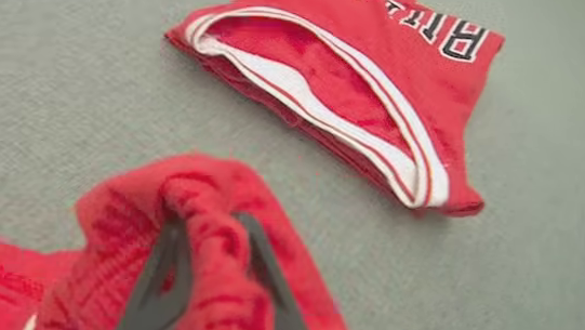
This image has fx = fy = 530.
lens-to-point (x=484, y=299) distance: 294 mm
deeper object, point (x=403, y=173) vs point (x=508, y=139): Point (x=508, y=139)
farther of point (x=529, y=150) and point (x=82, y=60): Point (x=529, y=150)
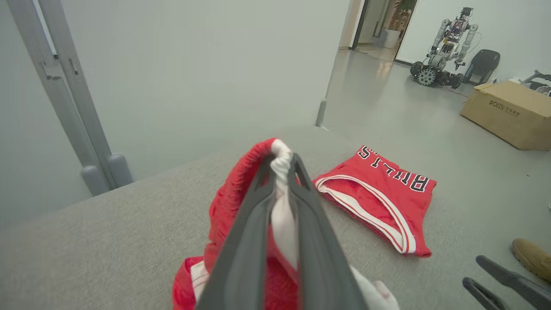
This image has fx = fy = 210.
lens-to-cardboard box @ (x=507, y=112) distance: 1511 mm
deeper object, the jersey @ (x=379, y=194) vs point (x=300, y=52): Point (x=300, y=52)
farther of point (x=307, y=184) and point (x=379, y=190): Point (x=379, y=190)
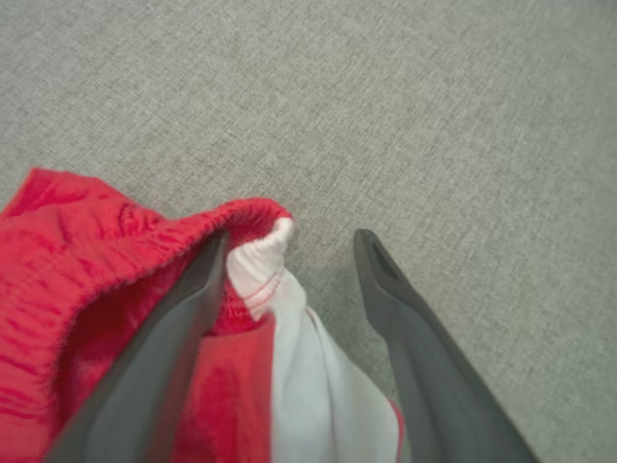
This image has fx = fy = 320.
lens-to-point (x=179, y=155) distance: 110 mm
